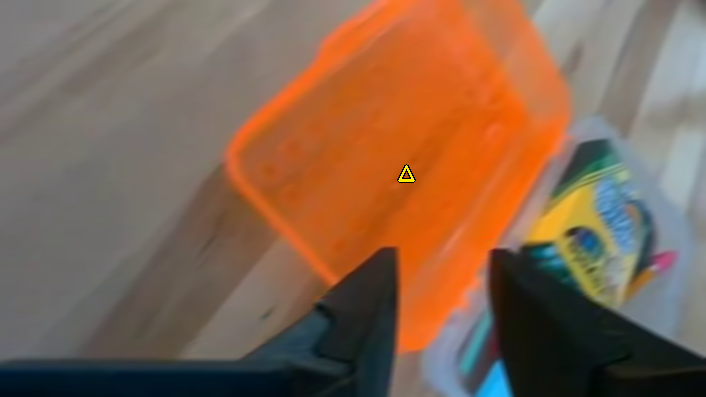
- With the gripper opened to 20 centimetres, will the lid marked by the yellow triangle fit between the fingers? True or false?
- True
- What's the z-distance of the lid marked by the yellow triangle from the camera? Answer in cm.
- 27.3 centimetres
